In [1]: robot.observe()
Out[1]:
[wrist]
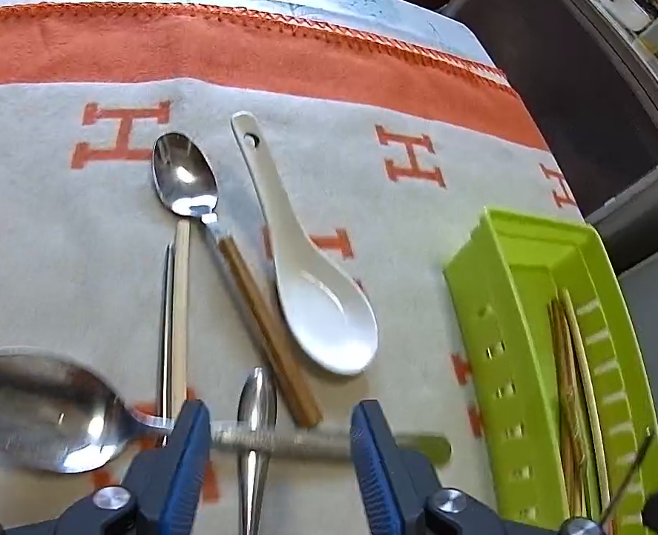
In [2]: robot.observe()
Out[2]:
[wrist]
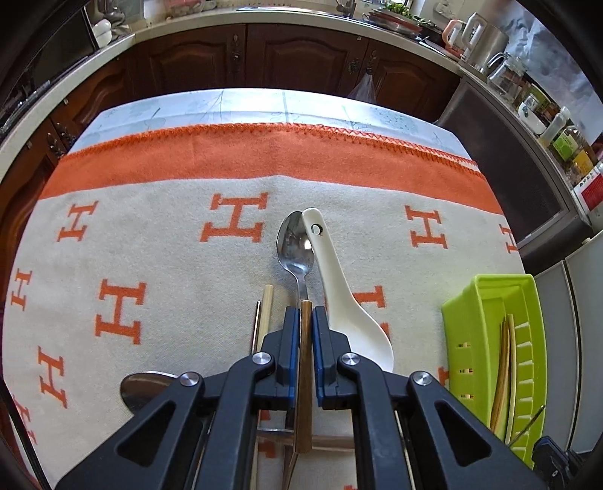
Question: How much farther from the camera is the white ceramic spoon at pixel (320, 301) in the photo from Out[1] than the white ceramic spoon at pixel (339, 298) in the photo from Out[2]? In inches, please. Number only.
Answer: 2.3

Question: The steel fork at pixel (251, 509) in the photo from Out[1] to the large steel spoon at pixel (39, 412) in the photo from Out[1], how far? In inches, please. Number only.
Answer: 3.3

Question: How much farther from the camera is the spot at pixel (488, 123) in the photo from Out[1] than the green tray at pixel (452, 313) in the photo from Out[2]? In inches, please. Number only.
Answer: 8.2

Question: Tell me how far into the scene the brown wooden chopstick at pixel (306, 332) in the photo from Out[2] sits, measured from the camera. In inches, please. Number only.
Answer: 4.3

